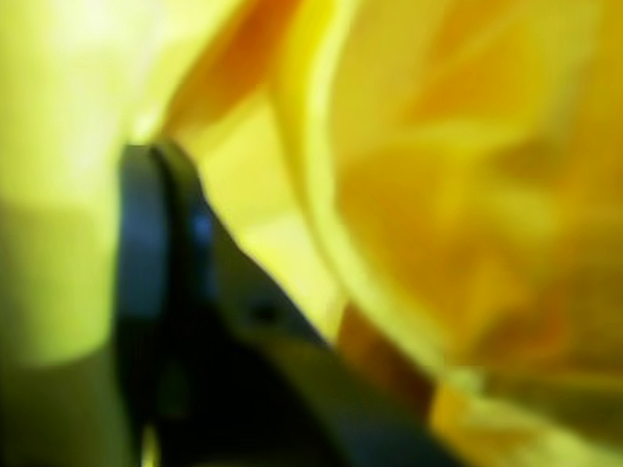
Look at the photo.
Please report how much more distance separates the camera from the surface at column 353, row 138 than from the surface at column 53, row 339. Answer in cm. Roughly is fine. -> 8 cm
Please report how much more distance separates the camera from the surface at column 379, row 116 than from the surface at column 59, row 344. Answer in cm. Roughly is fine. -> 8 cm
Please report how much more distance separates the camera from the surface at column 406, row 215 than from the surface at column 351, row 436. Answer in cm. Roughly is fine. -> 10 cm
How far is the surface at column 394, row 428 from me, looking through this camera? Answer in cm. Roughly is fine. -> 8 cm
